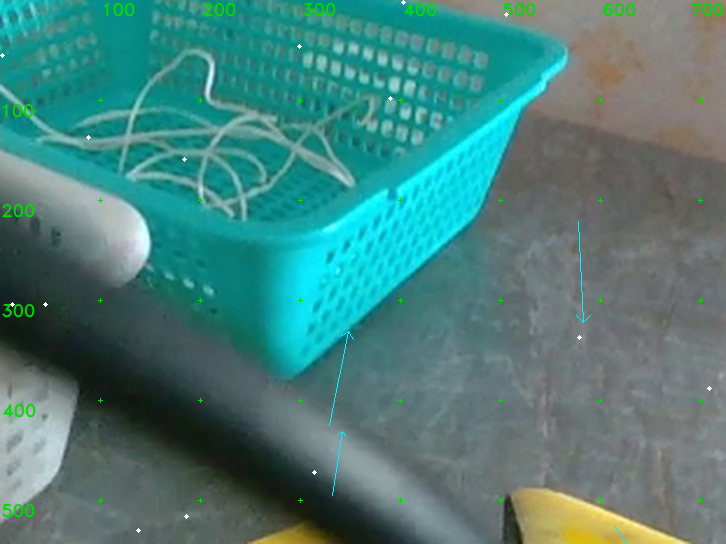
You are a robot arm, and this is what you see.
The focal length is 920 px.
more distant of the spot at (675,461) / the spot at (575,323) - The spot at (575,323).
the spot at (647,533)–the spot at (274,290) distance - 27.0 centimeters.
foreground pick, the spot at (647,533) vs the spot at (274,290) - The spot at (647,533).
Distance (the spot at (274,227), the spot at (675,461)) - 19.3 centimeters.
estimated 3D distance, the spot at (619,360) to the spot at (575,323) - 3.2 centimeters.
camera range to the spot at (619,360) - 42.7 centimeters.
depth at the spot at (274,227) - 31.4 centimeters.
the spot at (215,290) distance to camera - 35.9 centimeters.
